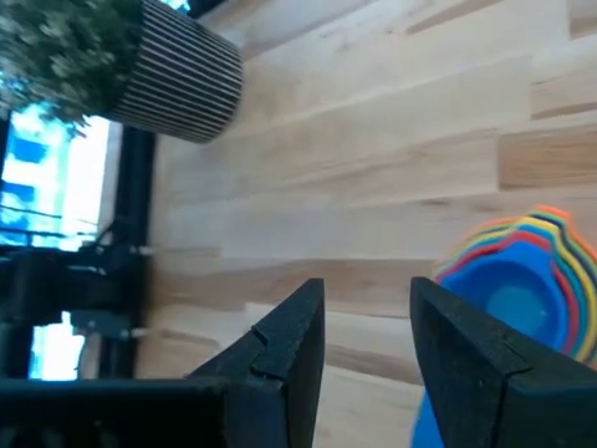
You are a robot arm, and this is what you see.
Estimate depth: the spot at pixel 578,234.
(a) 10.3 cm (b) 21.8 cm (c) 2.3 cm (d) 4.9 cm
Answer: b
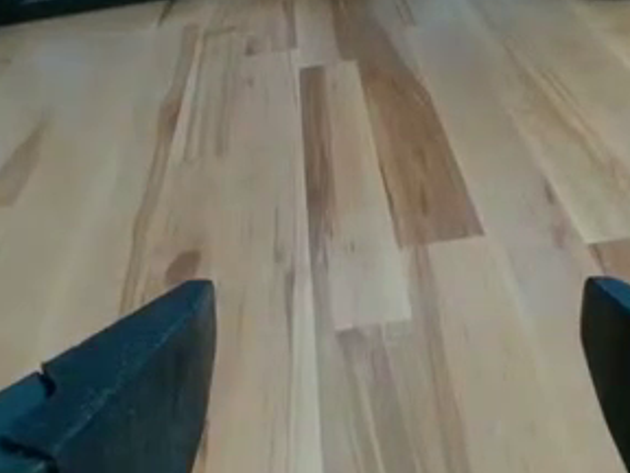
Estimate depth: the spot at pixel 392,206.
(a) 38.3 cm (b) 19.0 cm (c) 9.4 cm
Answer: a
